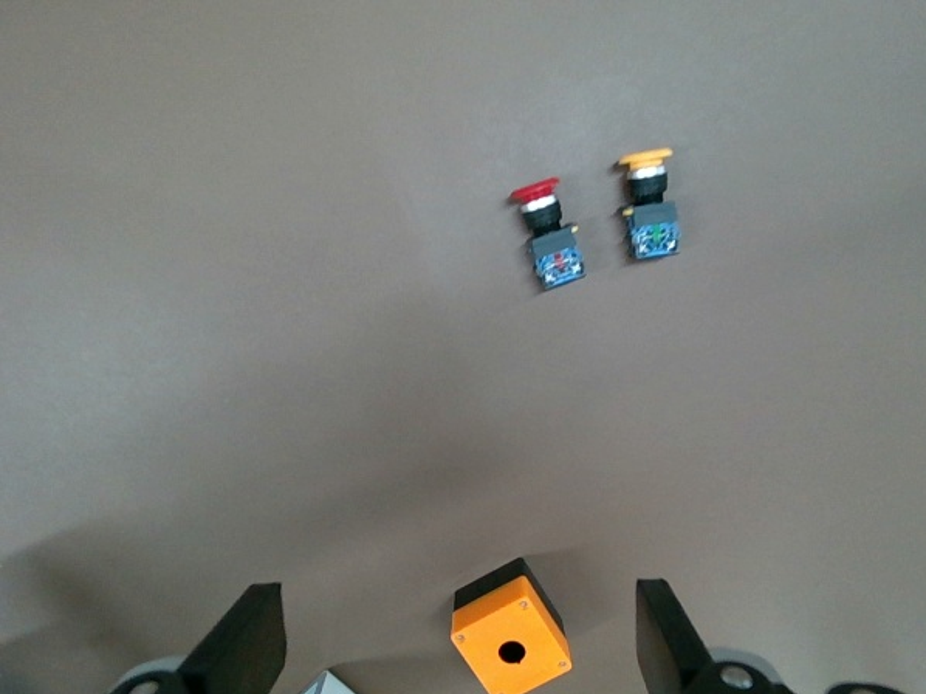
To drag the red-capped button across to the orange box seen at x=507, y=631, does it go up or down in the image?
Answer: down
Should the gripper move right or left so that it ends up farther from the orange box seen at x=507, y=631?
Answer: left
Is the red-capped button over to the right of my hand?
Answer: Yes.
Is 30 in of forward travel enough to carry the fingertips beyond the point where they line up with the orange box seen at x=507, y=631?
Answer: Yes.
